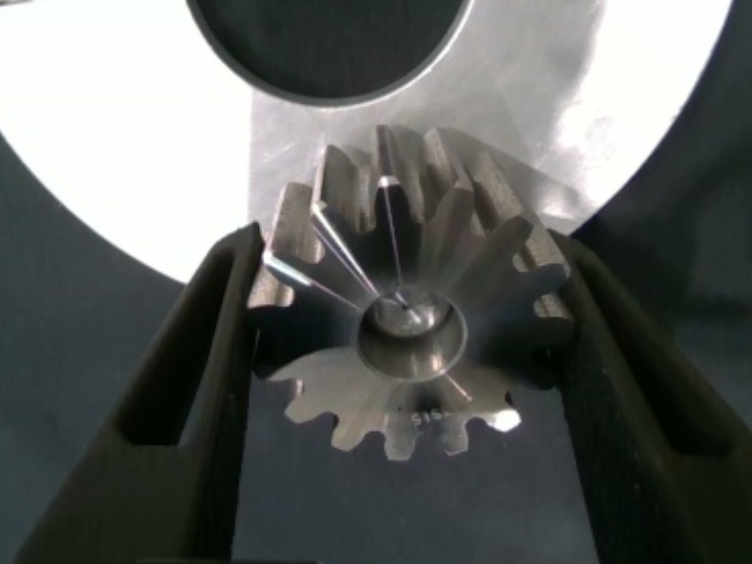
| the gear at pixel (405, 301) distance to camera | 0.105 meters. |
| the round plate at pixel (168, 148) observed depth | 0.132 meters. |
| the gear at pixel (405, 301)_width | 0.047 meters. |
